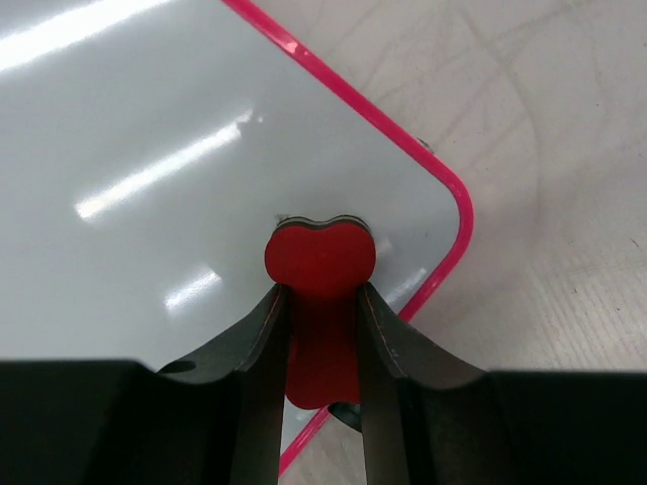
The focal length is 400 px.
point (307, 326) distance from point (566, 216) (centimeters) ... 12
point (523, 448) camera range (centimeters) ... 3
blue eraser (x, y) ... no blue eraser in this image
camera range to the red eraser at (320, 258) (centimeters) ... 14
